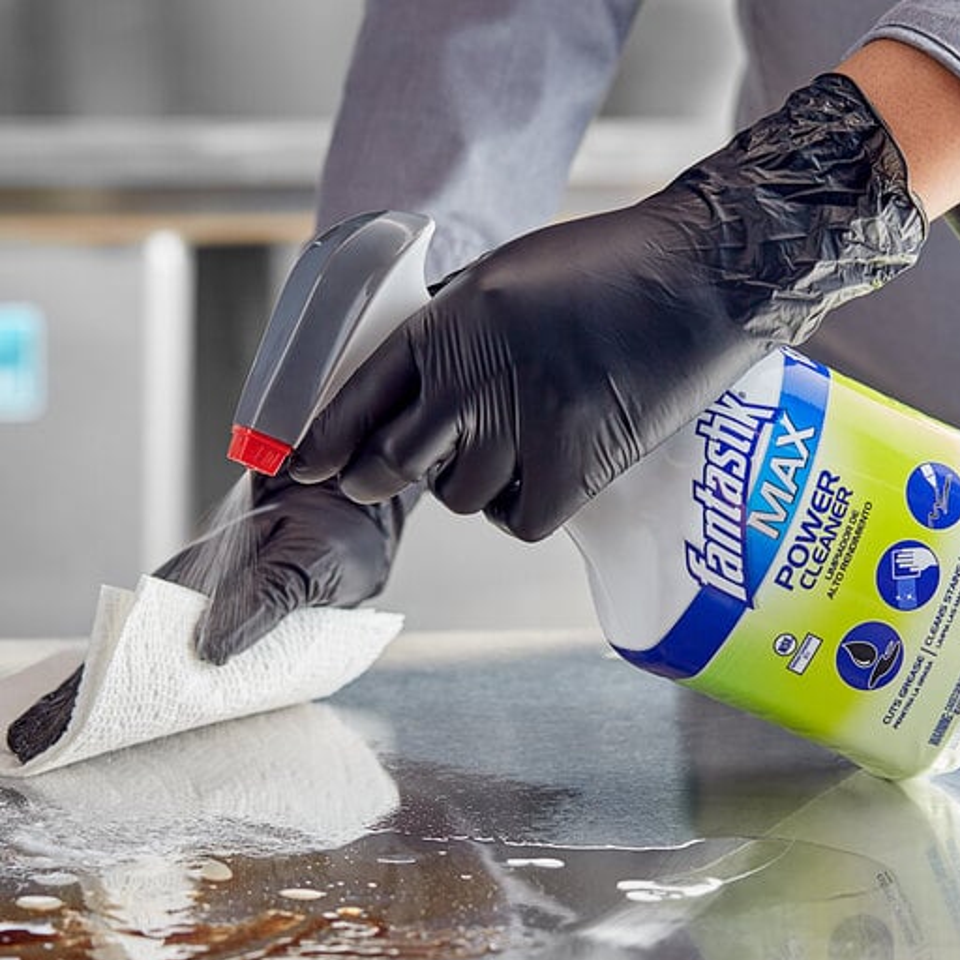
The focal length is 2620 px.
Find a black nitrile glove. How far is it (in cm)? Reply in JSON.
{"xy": [623, 323], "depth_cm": 83.2}
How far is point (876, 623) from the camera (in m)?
0.859
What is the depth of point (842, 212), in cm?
85.2
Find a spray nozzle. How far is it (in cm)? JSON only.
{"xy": [327, 329], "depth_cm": 80.9}
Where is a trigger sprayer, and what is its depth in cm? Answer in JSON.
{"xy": [749, 527], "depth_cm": 83.9}
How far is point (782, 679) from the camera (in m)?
0.864
